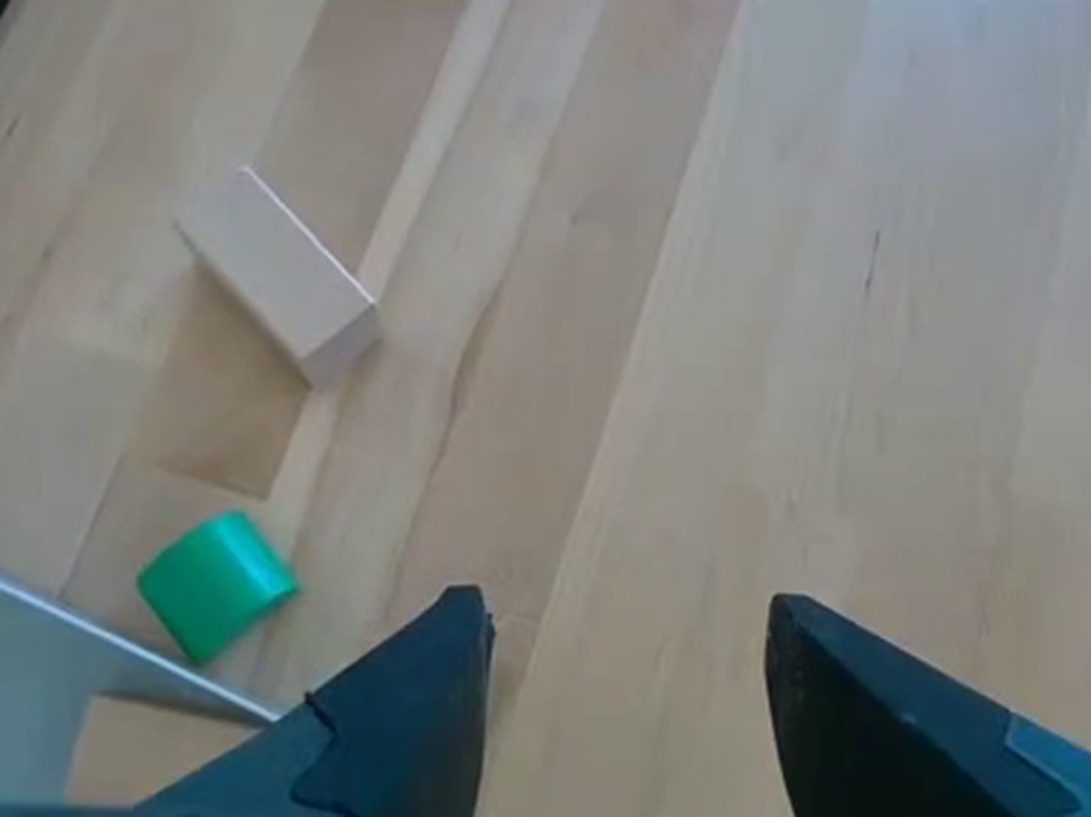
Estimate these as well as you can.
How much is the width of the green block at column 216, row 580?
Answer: 1.4 inches
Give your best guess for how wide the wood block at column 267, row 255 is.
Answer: 1.2 inches
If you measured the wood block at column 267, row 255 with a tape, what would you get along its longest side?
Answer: 2.6 inches
